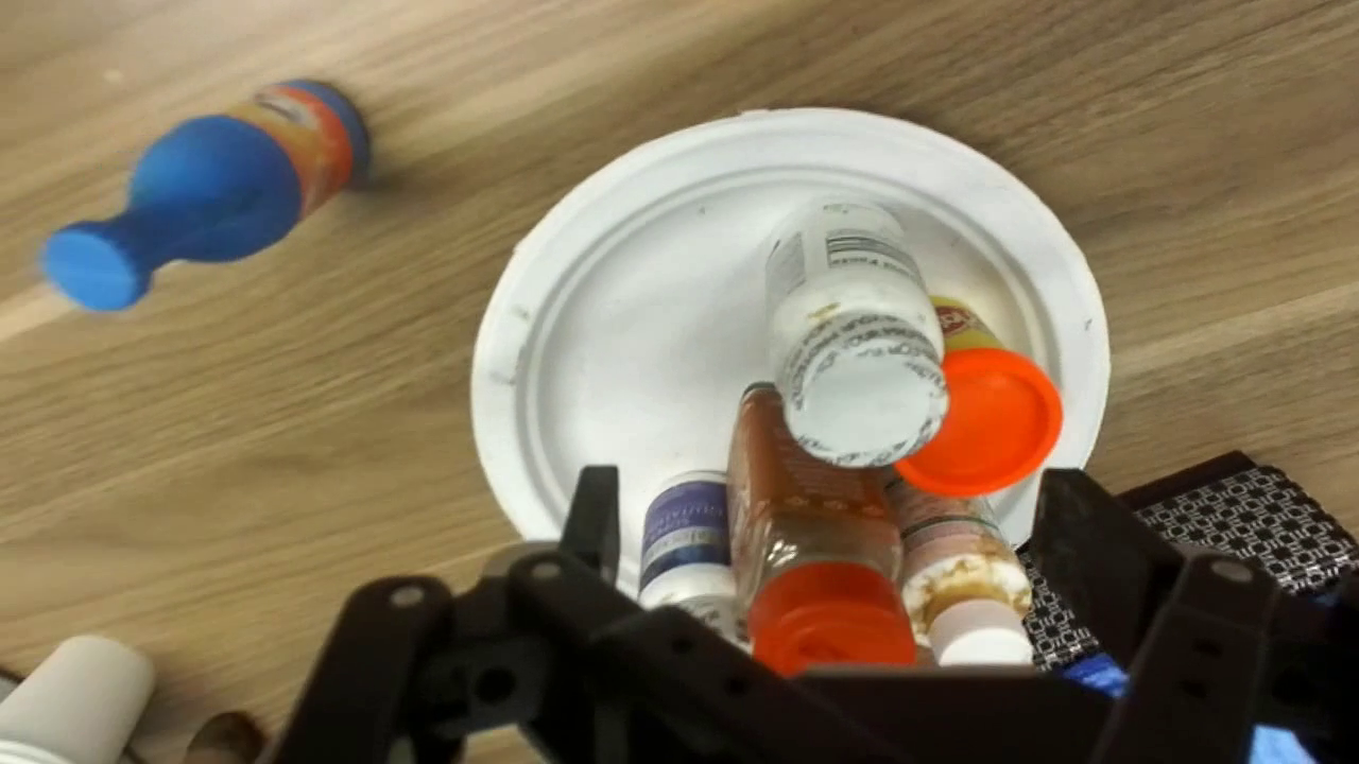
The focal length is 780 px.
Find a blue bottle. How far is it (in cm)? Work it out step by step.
Pixel: (224, 191)
Edges: (174, 127), (232, 261)
Size in pixels = √((232 - 174)² + (261 - 127)²) = 146 px
Actual size ≈ 3.2 cm
Depth = focal length × actual size / size in pixels = 780 × 3.2 / 146 = 17.1 cm
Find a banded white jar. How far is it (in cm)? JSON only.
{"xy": [856, 328], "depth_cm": 18.6}
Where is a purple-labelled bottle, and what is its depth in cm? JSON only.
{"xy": [687, 531], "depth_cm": 27.2}
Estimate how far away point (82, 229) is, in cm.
14.4
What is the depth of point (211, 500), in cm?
31.8
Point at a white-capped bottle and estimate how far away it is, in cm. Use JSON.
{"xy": [965, 577], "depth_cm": 23.1}
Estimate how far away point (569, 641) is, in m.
0.100
